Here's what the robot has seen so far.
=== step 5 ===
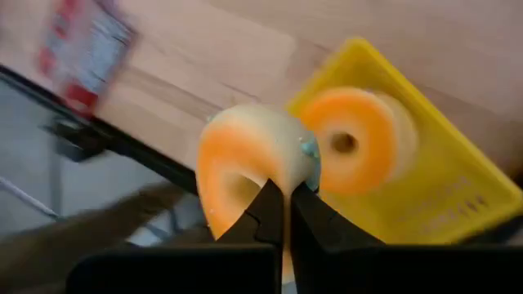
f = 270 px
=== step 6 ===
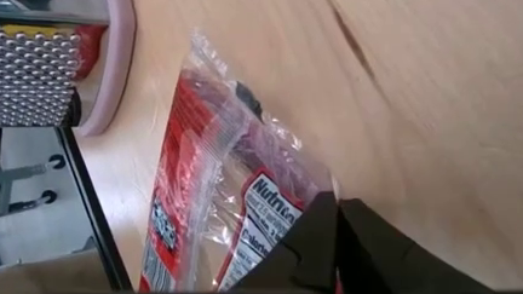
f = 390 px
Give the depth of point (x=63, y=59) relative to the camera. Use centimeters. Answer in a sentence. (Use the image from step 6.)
That's 20.9 centimeters.
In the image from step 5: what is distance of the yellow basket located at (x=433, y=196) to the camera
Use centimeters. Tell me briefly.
Maybe 22.7 centimeters.
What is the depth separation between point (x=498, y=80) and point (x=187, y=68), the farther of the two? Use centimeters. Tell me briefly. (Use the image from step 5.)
Estimated 9.4 centimeters.
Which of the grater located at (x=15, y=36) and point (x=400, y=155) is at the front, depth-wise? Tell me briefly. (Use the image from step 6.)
Should be point (x=400, y=155).
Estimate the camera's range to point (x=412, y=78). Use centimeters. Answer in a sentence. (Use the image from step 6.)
I'd say 8.4 centimeters.
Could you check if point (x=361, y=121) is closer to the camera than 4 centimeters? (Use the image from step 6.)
No
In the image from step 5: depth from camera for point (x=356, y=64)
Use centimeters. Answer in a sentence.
It's 20.3 centimeters away.
